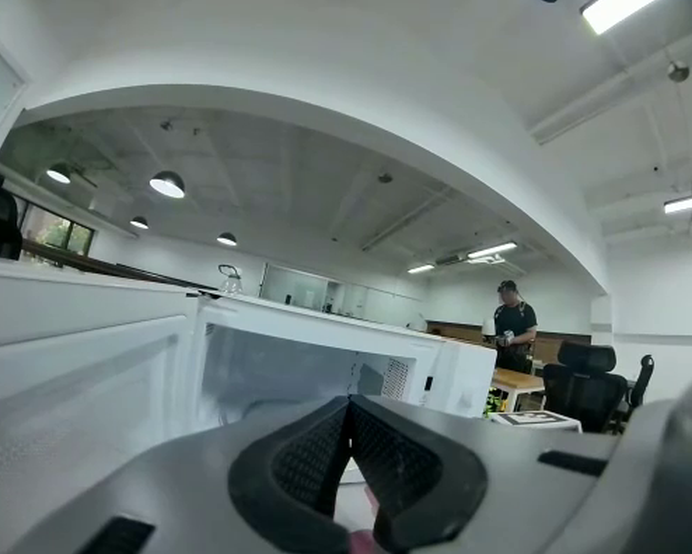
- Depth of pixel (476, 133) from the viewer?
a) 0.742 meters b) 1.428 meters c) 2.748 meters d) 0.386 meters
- b)
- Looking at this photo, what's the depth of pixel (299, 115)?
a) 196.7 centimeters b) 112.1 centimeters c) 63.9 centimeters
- b)
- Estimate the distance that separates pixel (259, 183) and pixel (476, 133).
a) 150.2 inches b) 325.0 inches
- a)
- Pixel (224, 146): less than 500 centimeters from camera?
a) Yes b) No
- a)
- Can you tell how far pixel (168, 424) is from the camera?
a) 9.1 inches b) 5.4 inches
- b)
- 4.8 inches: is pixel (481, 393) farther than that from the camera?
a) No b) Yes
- b)
